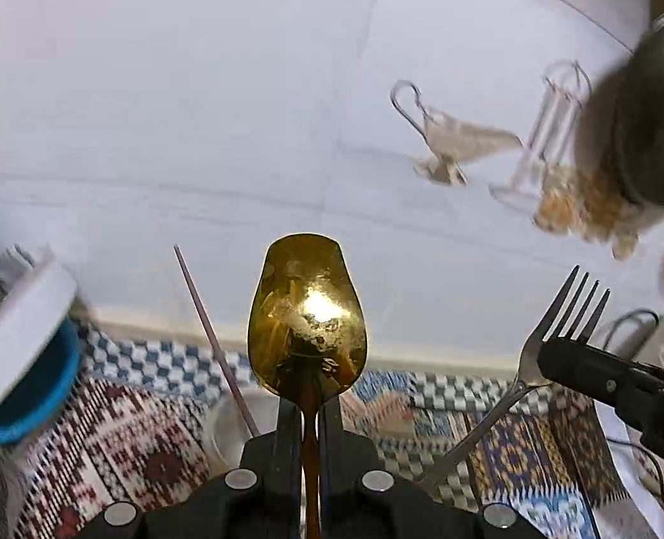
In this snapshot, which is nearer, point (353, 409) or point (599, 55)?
point (599, 55)

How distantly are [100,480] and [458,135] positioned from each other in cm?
44.2

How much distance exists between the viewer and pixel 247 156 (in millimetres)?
315

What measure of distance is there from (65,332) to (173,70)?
0.899 ft

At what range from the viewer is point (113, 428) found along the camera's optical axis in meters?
0.315

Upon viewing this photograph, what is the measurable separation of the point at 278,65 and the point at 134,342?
314 millimetres

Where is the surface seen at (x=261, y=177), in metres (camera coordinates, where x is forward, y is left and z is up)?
(0.326, 0.060, 0.080)

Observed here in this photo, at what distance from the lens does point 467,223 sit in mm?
367

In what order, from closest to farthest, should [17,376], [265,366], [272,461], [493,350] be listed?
[272,461] → [265,366] → [17,376] → [493,350]

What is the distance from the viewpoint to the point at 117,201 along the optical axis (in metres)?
0.320

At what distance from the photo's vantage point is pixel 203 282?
0.379m

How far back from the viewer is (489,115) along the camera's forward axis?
308 mm

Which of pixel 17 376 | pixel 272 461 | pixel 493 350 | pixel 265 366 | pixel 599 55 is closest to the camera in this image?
pixel 272 461

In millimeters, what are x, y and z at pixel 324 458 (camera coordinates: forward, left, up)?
(83, 1, -44)

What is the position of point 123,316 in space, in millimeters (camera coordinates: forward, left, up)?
(386, 229, -49)

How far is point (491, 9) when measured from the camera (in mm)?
252

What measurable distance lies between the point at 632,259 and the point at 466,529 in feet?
1.699

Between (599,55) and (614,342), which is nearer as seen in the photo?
(599,55)

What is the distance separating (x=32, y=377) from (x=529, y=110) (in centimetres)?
52.7

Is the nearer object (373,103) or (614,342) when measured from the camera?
(373,103)

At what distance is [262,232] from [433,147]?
0.171 m

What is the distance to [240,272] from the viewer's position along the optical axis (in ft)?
1.240

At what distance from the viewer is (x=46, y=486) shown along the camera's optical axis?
238mm
